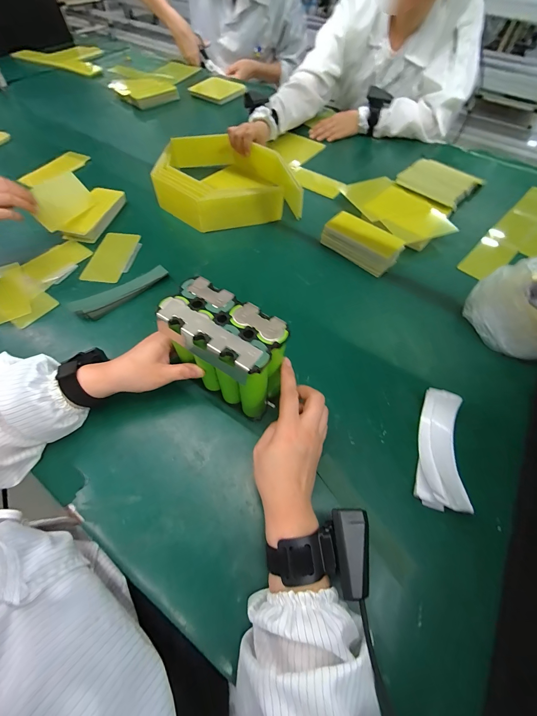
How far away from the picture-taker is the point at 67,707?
0.166 metres

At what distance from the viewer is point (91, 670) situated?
0.188 m

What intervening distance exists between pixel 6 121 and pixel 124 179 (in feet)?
1.478

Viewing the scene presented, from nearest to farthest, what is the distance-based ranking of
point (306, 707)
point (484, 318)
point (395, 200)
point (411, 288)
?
point (306, 707), point (484, 318), point (411, 288), point (395, 200)

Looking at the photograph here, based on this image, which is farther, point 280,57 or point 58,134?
point 280,57

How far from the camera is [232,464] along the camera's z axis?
1.195ft

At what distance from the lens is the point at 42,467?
350 millimetres

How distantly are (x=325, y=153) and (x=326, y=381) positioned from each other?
735 mm

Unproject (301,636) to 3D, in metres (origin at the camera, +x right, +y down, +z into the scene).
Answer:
(0.025, 0.213, 0.219)

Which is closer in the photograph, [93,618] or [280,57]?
[93,618]

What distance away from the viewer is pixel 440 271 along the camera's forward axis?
1.851ft

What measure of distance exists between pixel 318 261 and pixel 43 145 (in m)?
0.833

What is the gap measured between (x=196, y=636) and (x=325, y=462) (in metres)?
0.213

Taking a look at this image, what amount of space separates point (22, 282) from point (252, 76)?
1308 mm

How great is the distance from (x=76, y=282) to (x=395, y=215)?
25.61 inches

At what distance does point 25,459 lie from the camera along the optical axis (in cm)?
34.4

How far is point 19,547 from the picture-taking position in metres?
0.246

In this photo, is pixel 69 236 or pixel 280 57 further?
pixel 280 57

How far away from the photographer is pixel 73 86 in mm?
1017

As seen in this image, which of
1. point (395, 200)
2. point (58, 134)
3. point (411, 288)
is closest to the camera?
point (411, 288)

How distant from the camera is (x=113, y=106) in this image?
952 millimetres

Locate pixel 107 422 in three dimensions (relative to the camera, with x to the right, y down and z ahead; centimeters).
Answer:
(-21.4, 8.6, 38.3)

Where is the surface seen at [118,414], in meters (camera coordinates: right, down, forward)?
(-0.203, 0.076, 0.390)
